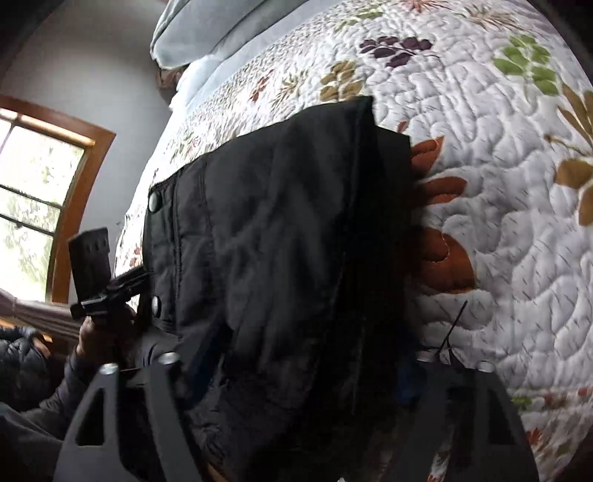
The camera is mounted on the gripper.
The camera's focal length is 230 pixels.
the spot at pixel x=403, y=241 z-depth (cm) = 10.9
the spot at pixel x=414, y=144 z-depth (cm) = 11.5
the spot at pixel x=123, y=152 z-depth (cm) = 125.7
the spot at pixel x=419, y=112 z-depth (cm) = 11.5
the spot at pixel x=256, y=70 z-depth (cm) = 40.6
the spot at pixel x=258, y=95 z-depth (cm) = 32.6
